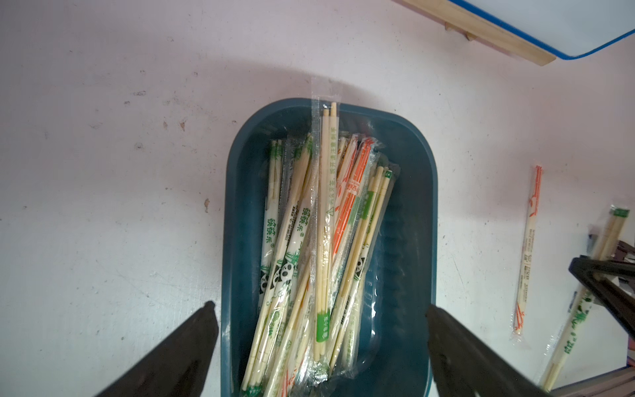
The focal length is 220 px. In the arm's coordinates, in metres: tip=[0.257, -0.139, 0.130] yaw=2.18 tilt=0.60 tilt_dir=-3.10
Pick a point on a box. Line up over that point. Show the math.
Box: pixel (422, 212)
Where the gripper would land: (278, 262)
Gap right in the image: about 0.122 m
Gap up in the image: about 0.038 m
Image right, in the arm's axes = (cos(yaw), sin(yaw)) = (cos(2.18), sin(2.18)) = (-0.572, 0.820)
Image up, in the arm's axes = (-sin(yaw), cos(yaw)) = (-0.820, -0.572)
Move = gap right * image right + gap up * image up = 0.122 * (-0.572, 0.820) + 0.038 * (-0.820, -0.572) = (-0.101, 0.078) m
Target = tip + move = (0.257, -0.139) + (-0.101, 0.078) = (0.156, -0.061) m
Length of the move = sqrt((-0.101)^2 + 0.078^2) = 0.128 m
Already lined up (within 0.02 m)? 0.128 >= 0.02, so no
